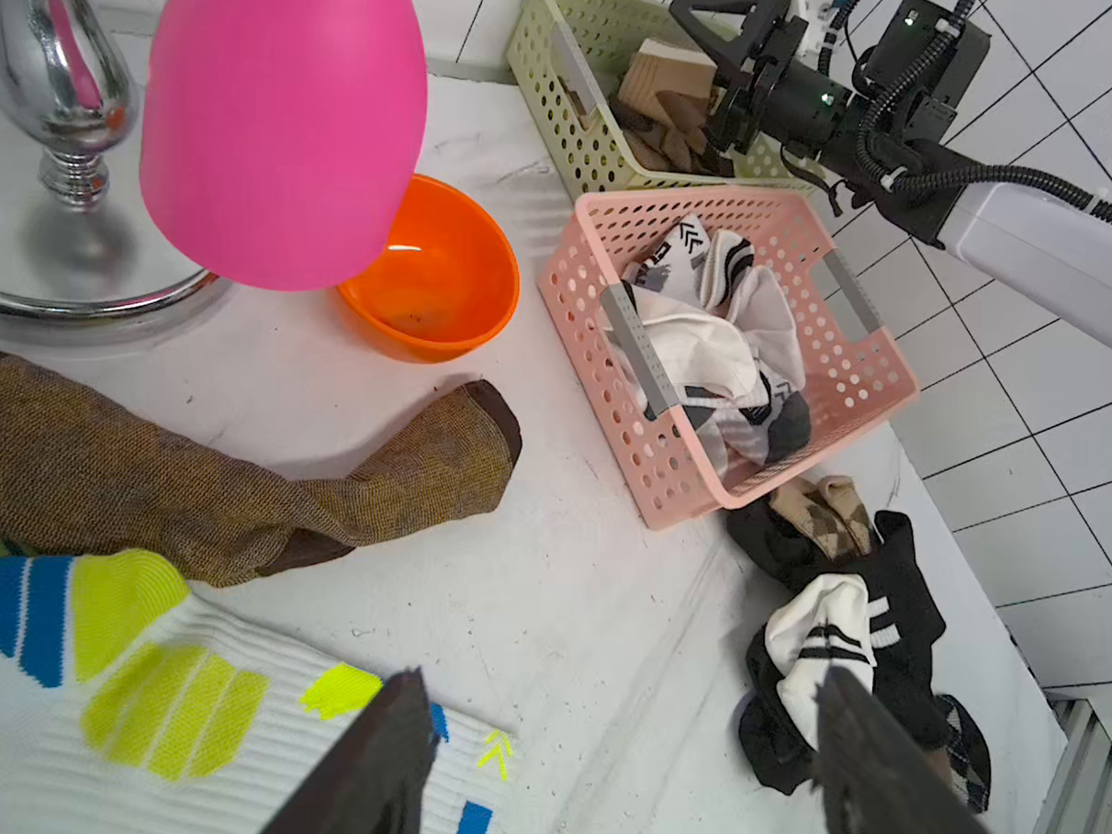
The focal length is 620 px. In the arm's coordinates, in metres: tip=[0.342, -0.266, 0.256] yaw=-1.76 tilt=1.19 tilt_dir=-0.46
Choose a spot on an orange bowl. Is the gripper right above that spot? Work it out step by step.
Orange bowl: at (438, 289)
Going straight down, the gripper lands at: (288, 780)
Gap right in the image: about 0.016 m
Gap up in the image: about 0.239 m
Image right, in the arm's axes = (cos(yaw), sin(yaw)) = (cos(-1.76), sin(-1.76)) = (-0.188, -0.982)
Image up, in the arm's axes = (-sin(yaw), cos(yaw)) = (0.982, -0.188)
Move = gap right * image right + gap up * image up = 0.016 * (-0.188, -0.982) + 0.239 * (0.982, -0.188) = (0.232, -0.061) m
Target = tip + move = (0.342, -0.266) + (0.232, -0.061) = (0.574, -0.327) m
Length of the move = sqrt(0.232^2 + (-0.061)^2) = 0.240 m
Lined up (within 0.02 m)? 0.240 >= 0.02, so no
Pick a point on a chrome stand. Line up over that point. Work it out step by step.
Chrome stand: at (4, 229)
Going straight down, the gripper lands at: (288, 780)
Gap right in the image: about -0.173 m
Gap up in the image: about 0.181 m
Image right, in the arm's axes = (cos(yaw), sin(yaw)) = (cos(-1.76), sin(-1.76)) = (-0.188, -0.982)
Image up, in the arm's axes = (-sin(yaw), cos(yaw)) = (0.982, -0.188)
Move = gap right * image right + gap up * image up = -0.173 * (-0.188, -0.982) + 0.181 * (0.982, -0.188) = (0.210, 0.136) m
Target = tip + move = (0.342, -0.266) + (0.210, 0.136) = (0.552, -0.130) m
Length of the move = sqrt(0.210^2 + 0.136^2) = 0.250 m
Lined up before moving (within 0.02 m)? 0.250 >= 0.02, so no
